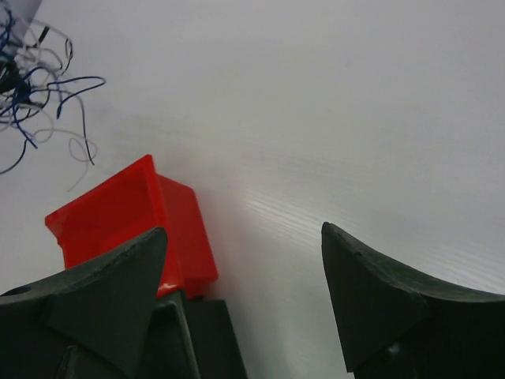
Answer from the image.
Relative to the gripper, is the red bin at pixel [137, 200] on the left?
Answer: yes
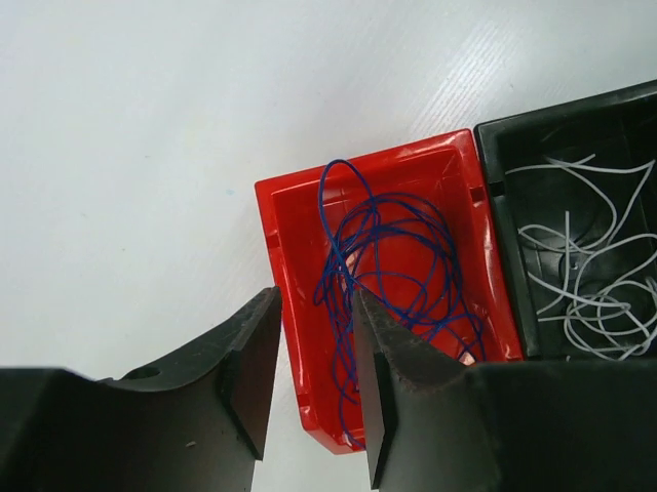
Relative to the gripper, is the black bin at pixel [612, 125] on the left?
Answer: no
